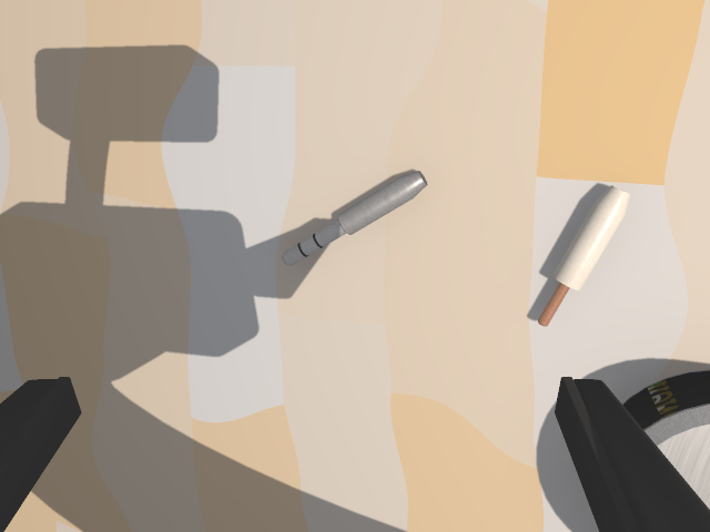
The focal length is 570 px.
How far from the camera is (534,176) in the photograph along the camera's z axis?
20.3cm

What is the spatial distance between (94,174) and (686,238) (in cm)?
24.0

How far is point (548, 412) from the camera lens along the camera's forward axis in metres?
0.219

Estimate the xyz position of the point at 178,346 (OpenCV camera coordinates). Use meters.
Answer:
(-0.080, 0.036, 0.264)

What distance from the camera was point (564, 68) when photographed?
19.3 centimetres

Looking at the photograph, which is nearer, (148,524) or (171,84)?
(171,84)

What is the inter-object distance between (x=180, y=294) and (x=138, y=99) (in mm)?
84

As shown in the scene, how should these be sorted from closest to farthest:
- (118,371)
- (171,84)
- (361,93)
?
1. (361,93)
2. (171,84)
3. (118,371)

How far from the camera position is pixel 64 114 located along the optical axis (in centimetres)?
25.7

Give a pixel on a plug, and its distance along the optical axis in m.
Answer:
(587, 247), 0.192 m

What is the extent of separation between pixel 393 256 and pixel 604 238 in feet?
0.255

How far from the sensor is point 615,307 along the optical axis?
0.668ft

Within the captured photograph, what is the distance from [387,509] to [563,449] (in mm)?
81

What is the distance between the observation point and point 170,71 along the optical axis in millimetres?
238

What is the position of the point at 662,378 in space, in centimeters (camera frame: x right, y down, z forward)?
(11.3, 4.1, 20.4)

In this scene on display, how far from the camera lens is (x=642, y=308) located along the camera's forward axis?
20.1cm

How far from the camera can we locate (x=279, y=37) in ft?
0.726
